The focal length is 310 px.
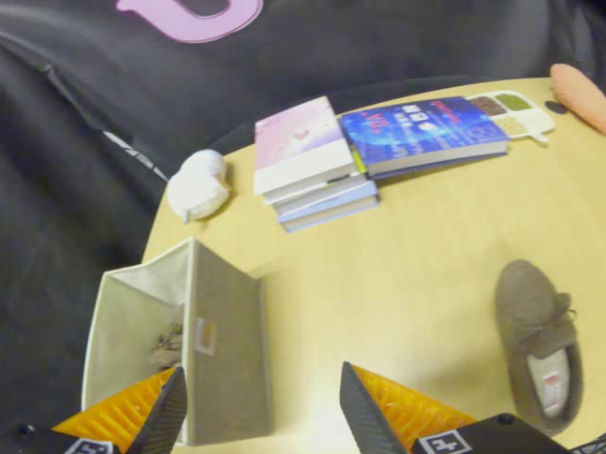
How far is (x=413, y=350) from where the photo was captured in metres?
0.32

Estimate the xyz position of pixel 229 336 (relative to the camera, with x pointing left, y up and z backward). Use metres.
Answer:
(0.083, -0.144, -0.324)

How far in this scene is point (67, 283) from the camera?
22.72 inches

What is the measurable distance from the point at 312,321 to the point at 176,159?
795 mm

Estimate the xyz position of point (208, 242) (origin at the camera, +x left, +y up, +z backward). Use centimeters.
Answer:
(19.1, -3.5, -60.2)

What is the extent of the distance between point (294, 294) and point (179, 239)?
0.35 meters

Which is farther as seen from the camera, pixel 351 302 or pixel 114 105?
pixel 114 105

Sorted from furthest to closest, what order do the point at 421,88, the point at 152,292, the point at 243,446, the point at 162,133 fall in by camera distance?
the point at 162,133
the point at 421,88
the point at 152,292
the point at 243,446

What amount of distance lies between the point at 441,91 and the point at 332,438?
0.83m

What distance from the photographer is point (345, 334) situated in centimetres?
37.1

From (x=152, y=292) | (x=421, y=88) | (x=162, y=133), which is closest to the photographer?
(x=152, y=292)

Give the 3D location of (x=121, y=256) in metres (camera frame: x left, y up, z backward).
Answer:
(0.521, -0.088, -0.772)

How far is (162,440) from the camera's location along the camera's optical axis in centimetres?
7.5

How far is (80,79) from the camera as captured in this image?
610 millimetres

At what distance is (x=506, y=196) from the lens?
15.67 inches

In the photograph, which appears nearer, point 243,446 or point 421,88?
point 243,446

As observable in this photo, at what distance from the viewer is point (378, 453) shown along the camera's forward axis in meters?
0.07

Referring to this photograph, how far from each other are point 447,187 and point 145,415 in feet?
1.63

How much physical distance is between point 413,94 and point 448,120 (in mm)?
343

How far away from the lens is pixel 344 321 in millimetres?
383

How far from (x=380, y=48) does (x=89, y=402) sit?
983 mm

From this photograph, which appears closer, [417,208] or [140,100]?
[417,208]

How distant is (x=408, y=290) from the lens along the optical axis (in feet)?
1.23
